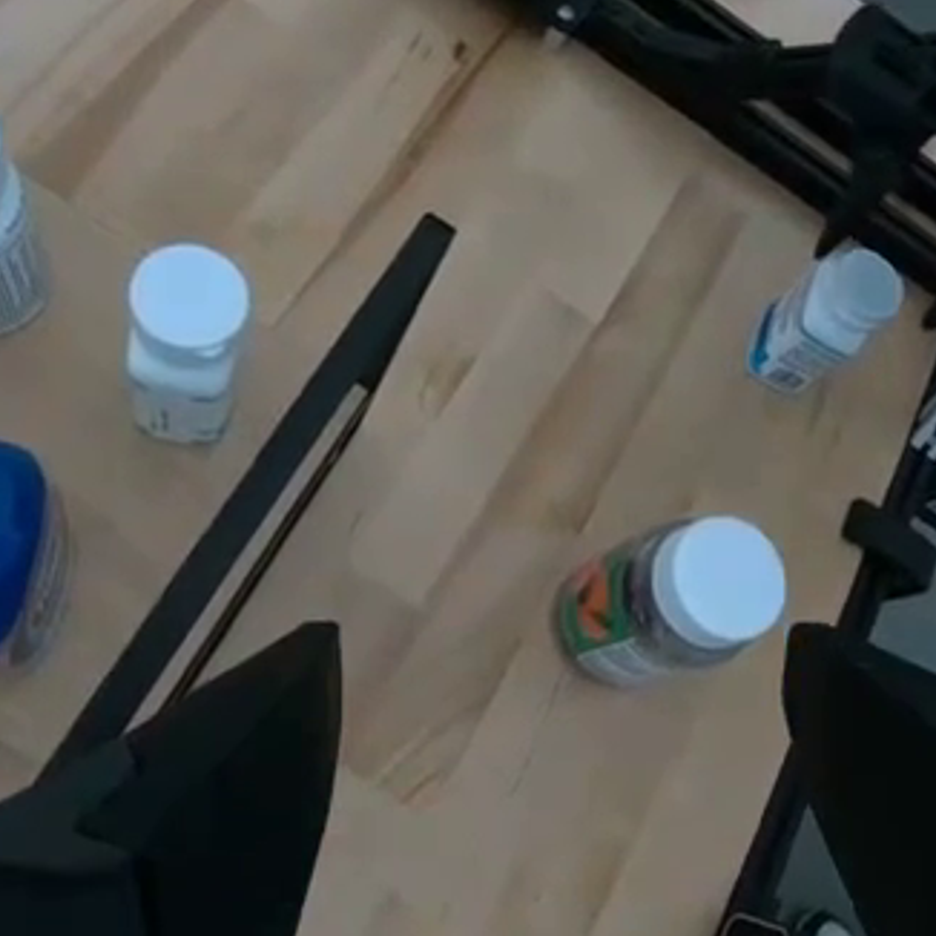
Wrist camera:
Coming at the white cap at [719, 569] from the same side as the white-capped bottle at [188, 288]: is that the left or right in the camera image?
left
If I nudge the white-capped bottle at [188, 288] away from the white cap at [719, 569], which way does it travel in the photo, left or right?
left
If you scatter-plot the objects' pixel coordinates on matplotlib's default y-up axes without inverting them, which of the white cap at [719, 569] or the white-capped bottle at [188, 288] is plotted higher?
the white cap
